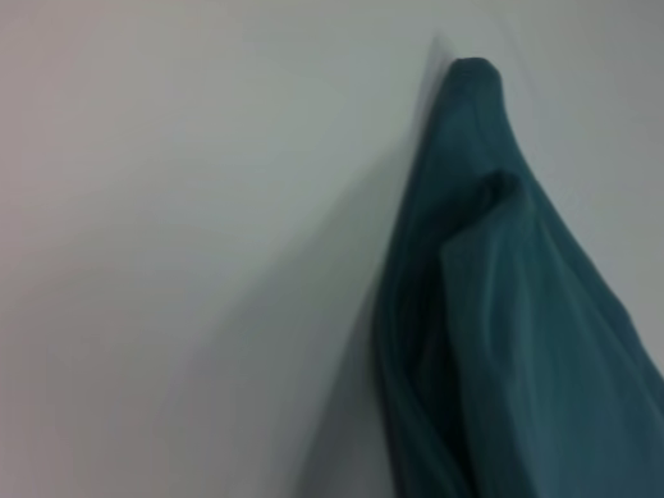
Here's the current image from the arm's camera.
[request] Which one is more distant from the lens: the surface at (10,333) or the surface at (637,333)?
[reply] surface at (637,333)
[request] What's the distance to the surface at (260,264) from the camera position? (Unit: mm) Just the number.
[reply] 202
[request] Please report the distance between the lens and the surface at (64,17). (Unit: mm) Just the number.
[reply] 169
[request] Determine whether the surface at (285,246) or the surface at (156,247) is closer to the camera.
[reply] surface at (156,247)
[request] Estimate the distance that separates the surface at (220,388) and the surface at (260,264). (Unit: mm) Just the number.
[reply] 35
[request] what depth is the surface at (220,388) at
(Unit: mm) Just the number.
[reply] 183
